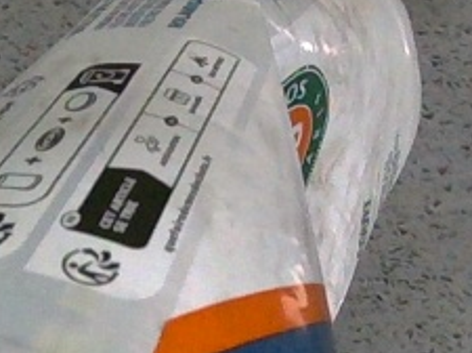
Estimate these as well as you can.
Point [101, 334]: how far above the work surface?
around 20.7 centimeters
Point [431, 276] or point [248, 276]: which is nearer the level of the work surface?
point [431, 276]
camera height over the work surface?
around 26.3 centimeters
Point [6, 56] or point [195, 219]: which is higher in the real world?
point [195, 219]
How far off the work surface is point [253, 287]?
around 19.3 centimeters
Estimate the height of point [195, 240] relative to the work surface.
around 19.3 centimeters
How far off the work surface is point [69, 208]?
around 19.5 centimeters
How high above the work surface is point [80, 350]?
around 20.9 centimeters
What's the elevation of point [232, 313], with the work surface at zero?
around 19.8 centimeters
